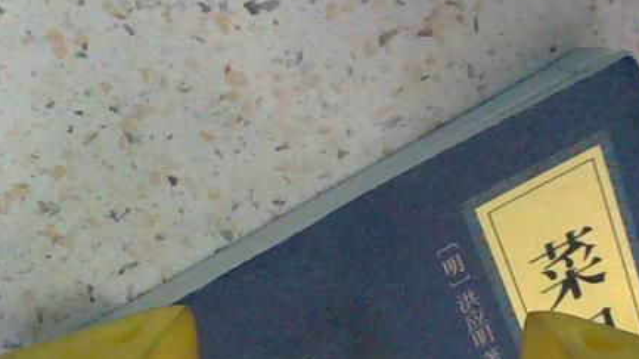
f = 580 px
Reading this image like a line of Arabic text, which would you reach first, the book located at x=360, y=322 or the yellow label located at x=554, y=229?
the yellow label
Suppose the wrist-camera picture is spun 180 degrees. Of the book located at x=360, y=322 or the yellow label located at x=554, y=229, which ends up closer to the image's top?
the book
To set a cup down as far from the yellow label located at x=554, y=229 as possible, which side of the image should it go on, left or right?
left
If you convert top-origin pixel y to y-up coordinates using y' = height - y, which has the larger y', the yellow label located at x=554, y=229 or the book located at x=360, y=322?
the yellow label
